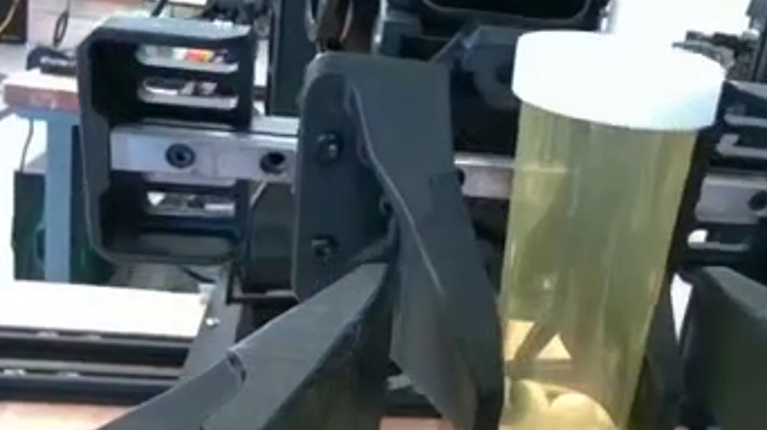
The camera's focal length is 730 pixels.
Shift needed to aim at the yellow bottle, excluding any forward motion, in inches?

Jog 0.2 in to the right and 1.3 in up.

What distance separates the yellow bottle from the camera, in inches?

The yellow bottle sits about 3.6 in away.

